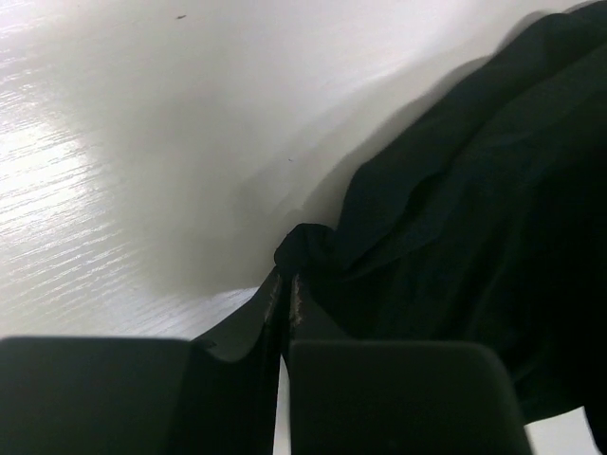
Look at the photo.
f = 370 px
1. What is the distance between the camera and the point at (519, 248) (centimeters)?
17.1cm.
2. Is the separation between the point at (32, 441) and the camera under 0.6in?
No.
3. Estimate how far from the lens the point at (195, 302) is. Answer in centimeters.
14.3cm.
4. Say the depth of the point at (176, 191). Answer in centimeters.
12.5cm.
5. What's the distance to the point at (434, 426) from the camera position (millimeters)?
30mm.
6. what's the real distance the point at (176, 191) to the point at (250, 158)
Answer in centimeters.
2.7cm.
